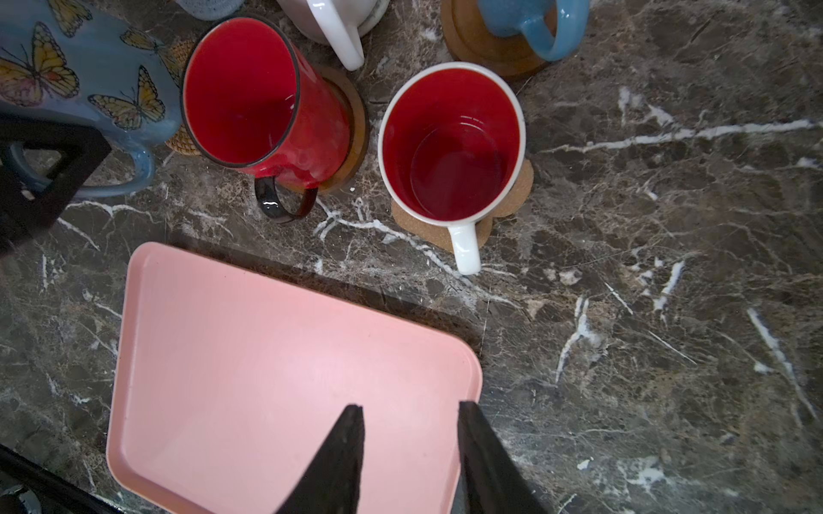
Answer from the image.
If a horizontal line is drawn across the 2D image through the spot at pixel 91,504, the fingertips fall above it.
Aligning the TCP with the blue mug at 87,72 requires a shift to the left.
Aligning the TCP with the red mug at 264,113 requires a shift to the left.
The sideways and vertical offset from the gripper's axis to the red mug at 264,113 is 126 millimetres left and 78 millimetres up.
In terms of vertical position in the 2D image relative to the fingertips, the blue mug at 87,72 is further up.
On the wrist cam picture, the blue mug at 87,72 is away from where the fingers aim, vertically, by 103 millimetres up.
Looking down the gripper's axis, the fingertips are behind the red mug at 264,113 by 218 millimetres.
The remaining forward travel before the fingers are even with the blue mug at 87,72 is 163 millimetres.
